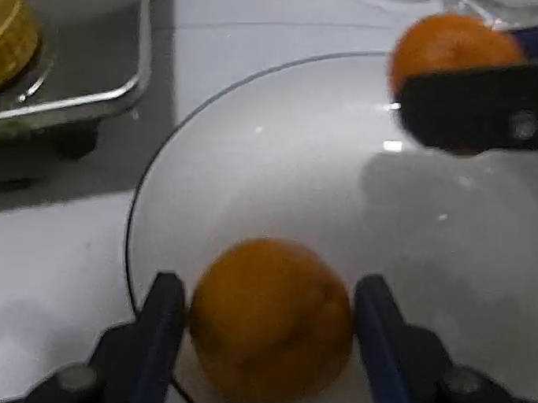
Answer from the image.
check: width of the orange located at (x=270, y=314) < 2 cm?
A: No
B: Yes
Answer: A: No
What distance separates the orange located at (x=270, y=314) from the camera?
A: 10 cm
B: 5 cm
Answer: A: 10 cm
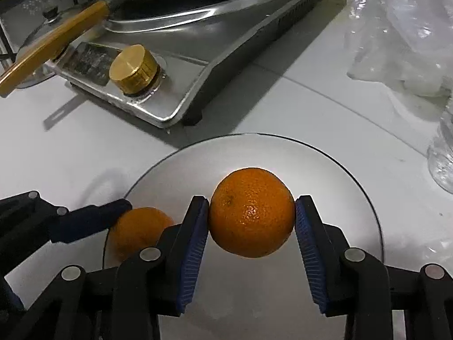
What distance separates the plastic bag located at (x=414, y=13) from the camera?
A: 19 cm
B: 10 cm
Answer: A: 19 cm
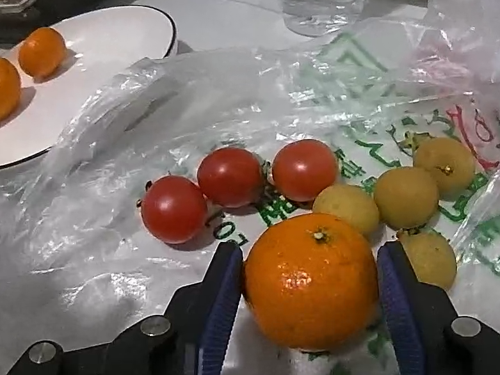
What distance separates the white plate located at (x=109, y=39) from the camera?
A: 19 cm
B: 13 cm
C: 9 cm
D: 27 cm
Answer: D: 27 cm
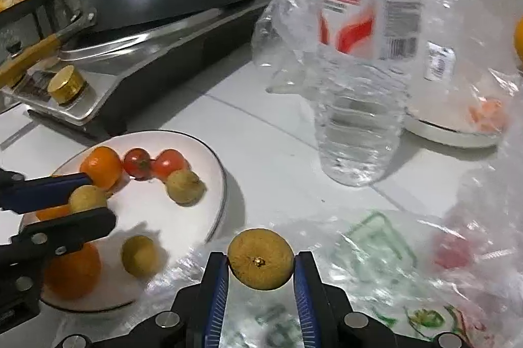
What distance separates the small brown-yellow fruit located at (x=259, y=257) from the camera?
A: 7 cm
B: 11 cm
Answer: B: 11 cm
